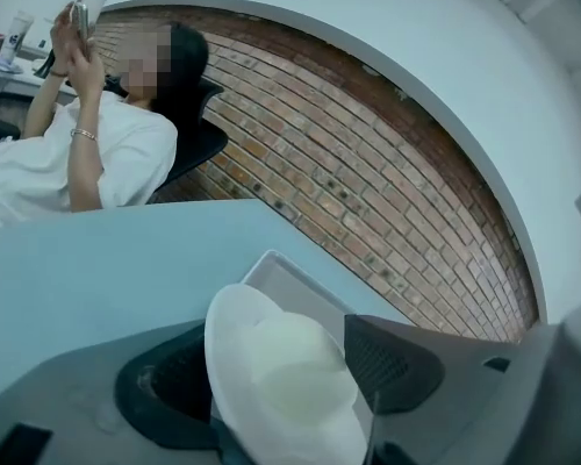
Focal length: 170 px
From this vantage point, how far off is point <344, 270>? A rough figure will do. Its depth is about 24 in.
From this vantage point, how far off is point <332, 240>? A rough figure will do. Its depth is about 26 in.
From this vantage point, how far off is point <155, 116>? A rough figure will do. Its depth is about 12 in.
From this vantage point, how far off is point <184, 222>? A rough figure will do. Its depth is about 9 in.
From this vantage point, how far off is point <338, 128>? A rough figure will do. Its depth is about 23 in.
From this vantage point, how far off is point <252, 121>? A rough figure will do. Its depth is about 24 in.
